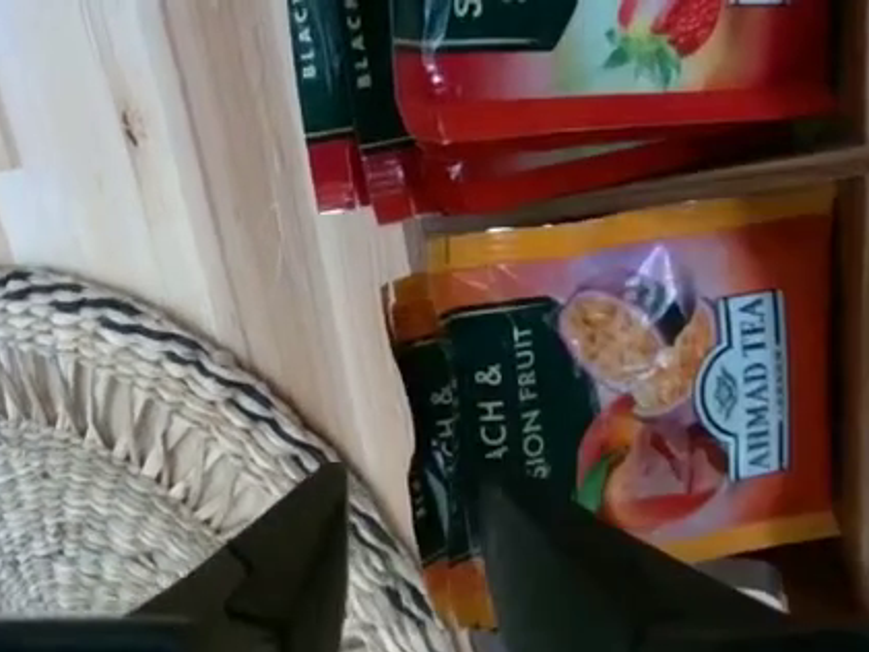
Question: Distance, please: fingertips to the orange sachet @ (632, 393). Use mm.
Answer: 38 millimetres

